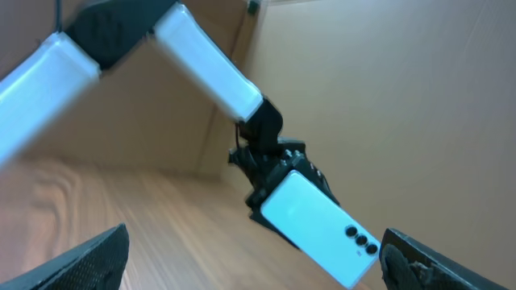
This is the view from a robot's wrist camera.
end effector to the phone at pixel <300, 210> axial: 0.199m.
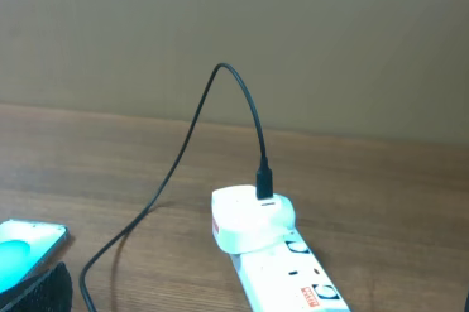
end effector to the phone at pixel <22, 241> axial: 0.220m.
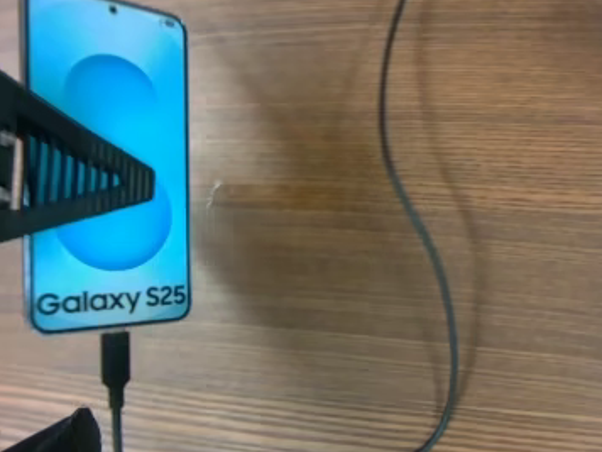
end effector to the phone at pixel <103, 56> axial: 0.174m.
